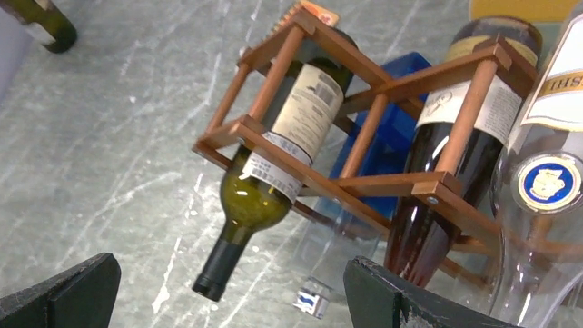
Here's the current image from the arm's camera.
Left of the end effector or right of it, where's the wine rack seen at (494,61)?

For the wine rack seen at (494,61), it's right.

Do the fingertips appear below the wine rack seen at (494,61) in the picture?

Yes.

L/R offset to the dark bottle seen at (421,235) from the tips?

Roughly 15.2 cm to the right.

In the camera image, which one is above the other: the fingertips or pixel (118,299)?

The fingertips appear above pixel (118,299) in the camera image.

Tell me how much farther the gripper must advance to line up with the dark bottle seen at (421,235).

Roughly 11.7 cm ahead of the tips.

